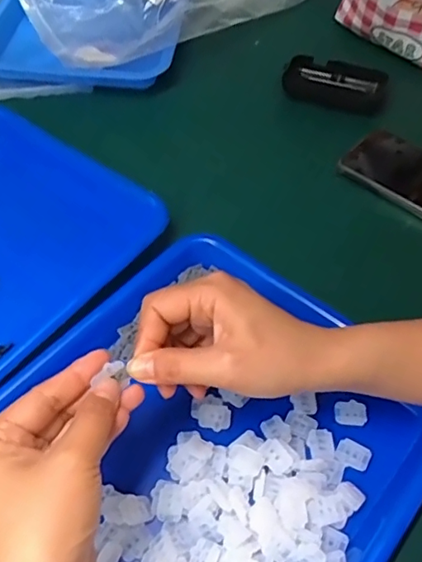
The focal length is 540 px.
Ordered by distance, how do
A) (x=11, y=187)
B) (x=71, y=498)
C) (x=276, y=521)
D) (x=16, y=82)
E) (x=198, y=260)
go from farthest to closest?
1. (x=16, y=82)
2. (x=11, y=187)
3. (x=198, y=260)
4. (x=276, y=521)
5. (x=71, y=498)

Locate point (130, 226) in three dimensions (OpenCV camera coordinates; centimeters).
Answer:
(-6.7, -4.5, 45.2)

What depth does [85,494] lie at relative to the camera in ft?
0.787

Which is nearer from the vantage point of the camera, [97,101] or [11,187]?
[11,187]

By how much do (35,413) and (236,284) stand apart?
0.124m

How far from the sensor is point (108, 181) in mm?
475

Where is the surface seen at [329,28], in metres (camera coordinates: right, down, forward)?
(0.141, -0.300, 0.650)

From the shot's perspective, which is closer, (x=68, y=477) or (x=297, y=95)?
(x=68, y=477)

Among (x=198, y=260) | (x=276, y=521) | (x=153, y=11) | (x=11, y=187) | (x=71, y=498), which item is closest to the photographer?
(x=71, y=498)

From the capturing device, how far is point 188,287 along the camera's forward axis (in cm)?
29.9

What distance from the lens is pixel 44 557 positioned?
0.221 metres

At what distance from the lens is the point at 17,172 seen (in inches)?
19.37

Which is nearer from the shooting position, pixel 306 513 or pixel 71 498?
pixel 71 498

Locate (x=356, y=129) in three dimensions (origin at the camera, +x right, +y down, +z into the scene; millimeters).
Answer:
(156, -163, 585)

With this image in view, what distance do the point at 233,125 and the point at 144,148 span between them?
4.05 inches

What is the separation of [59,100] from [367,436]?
0.465 metres

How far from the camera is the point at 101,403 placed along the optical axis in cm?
27.5

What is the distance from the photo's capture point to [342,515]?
0.325m

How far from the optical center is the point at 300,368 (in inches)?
11.40

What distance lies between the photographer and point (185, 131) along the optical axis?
23.74 inches

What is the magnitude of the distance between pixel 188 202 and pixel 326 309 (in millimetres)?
286

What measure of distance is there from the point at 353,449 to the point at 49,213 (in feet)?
1.018

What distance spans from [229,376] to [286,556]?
0.120 metres
